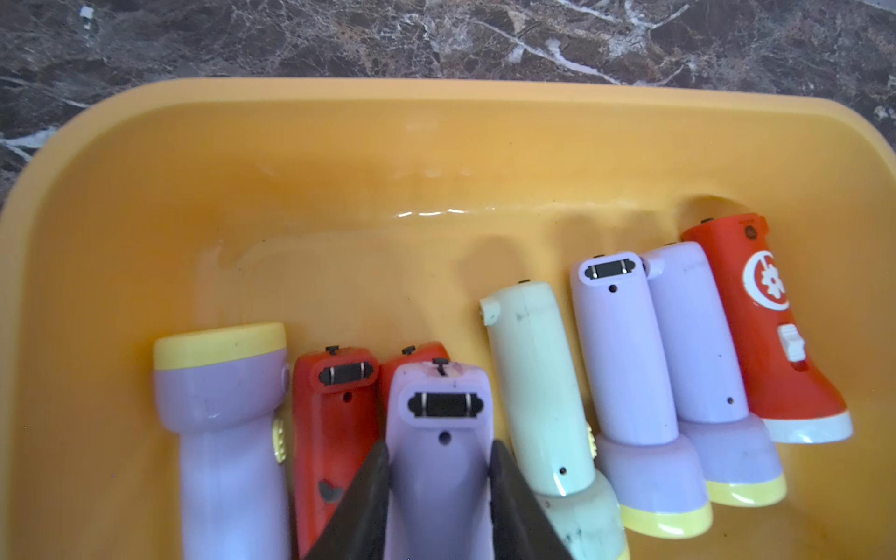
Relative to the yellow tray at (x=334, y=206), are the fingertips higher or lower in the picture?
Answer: lower
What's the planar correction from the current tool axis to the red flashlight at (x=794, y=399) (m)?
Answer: 0.181 m right, 0.035 m down
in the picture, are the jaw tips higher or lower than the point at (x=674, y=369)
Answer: lower
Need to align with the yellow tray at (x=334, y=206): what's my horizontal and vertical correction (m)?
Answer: 0.053 m left, 0.046 m up
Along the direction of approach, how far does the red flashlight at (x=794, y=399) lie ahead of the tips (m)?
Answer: 0.053 m
